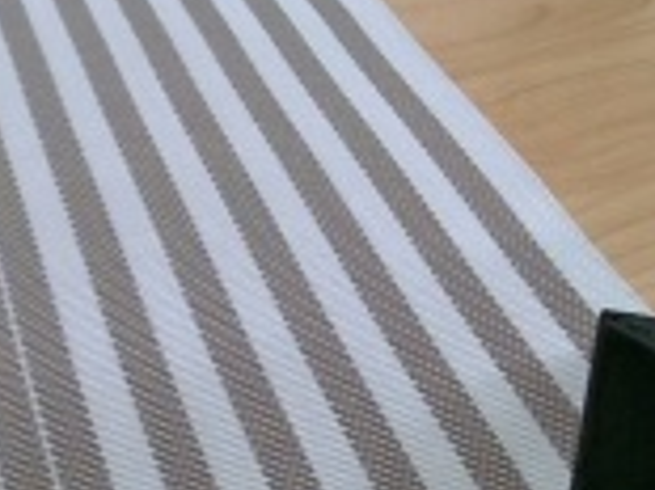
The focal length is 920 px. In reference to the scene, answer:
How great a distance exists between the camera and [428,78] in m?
0.328

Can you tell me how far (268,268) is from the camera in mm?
255

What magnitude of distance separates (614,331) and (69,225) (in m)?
0.189

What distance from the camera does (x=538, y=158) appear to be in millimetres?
304

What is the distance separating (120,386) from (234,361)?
0.030m

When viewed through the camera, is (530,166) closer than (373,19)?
Yes

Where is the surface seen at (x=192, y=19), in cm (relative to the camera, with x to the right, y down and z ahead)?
(-5.0, -8.3, 33.8)

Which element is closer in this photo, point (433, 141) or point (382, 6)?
point (433, 141)

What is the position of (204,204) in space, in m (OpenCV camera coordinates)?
(-0.036, -0.012, 0.270)

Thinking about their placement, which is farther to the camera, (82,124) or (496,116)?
(496,116)

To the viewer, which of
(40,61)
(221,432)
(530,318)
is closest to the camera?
(221,432)

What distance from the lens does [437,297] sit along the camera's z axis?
0.256 m

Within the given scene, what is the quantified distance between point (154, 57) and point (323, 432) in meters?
0.160

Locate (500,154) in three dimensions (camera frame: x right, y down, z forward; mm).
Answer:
(51, -28, 304)

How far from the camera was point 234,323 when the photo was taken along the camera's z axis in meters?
0.239

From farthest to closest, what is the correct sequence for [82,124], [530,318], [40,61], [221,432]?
[40,61], [82,124], [530,318], [221,432]

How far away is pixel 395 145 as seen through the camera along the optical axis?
30.0 cm

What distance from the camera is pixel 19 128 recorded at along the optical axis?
0.283 meters

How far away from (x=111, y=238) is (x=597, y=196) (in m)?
0.145

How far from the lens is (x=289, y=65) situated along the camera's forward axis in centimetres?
32.4

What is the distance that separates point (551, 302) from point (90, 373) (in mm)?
124

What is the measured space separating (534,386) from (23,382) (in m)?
0.126

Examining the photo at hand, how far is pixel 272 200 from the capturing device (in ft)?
0.901
